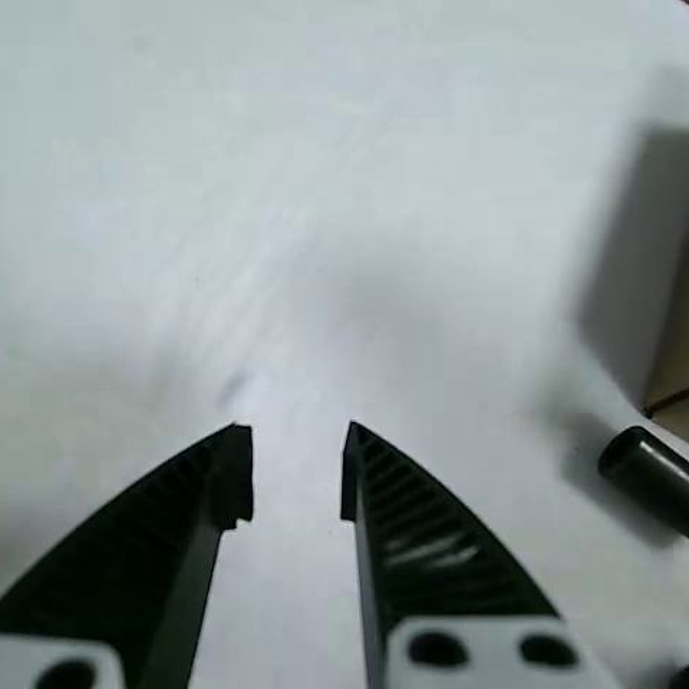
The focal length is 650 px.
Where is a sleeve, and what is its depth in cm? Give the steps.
Position in the image: (669, 484)
Edges: (650, 512), (688, 462)
Apparent span = √((688 − 650)² + (512 − 462)²) = 63 px
Real span ≈ 1.8 cm
Distance from the camera = focal length × real span ÷ apparent span = 650 × 1.8 ÷ 63 = 18.6 cm
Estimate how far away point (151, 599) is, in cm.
8.3
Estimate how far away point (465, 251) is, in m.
0.22
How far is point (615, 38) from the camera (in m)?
0.29
